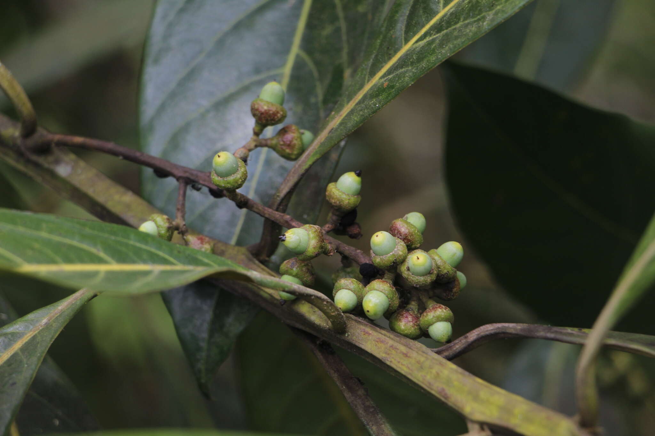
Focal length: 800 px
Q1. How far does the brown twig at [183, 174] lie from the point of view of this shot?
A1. 21.3 cm or so.

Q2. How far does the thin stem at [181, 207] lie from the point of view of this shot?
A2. 20.9 cm or so.

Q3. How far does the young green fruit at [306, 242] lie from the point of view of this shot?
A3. 19.0 cm or so.

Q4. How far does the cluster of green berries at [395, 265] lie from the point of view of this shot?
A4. 19.2 cm or so.

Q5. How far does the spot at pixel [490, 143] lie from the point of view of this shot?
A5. 29.1 cm or so.

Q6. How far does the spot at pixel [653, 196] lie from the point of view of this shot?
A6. 27.8 cm or so.

